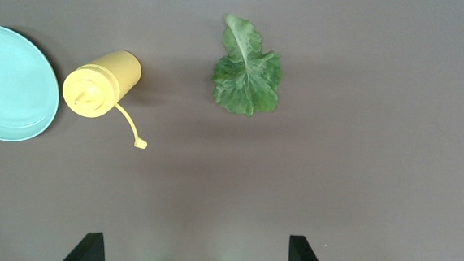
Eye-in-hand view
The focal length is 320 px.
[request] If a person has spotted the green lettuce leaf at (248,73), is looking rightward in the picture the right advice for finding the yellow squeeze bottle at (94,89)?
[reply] no
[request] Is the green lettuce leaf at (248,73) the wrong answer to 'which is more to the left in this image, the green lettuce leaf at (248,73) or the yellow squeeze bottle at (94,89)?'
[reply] yes
